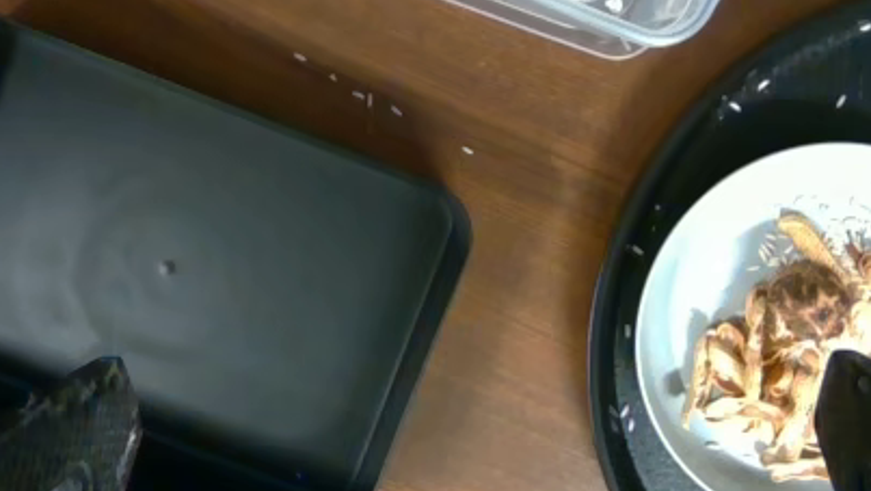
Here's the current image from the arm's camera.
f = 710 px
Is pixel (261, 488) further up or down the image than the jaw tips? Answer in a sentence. In the image, pixel (261, 488) appears further down.
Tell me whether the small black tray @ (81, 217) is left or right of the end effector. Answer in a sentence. Relative to my fingers, the small black tray @ (81, 217) is on my left.
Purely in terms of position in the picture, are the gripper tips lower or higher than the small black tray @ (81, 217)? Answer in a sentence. The gripper tips are lower in the picture.
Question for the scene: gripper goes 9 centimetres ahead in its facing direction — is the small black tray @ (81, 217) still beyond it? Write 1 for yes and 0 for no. 1
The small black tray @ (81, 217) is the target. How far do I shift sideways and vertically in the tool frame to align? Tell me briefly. You'd move 20.1 centimetres left and 11.4 centimetres down.
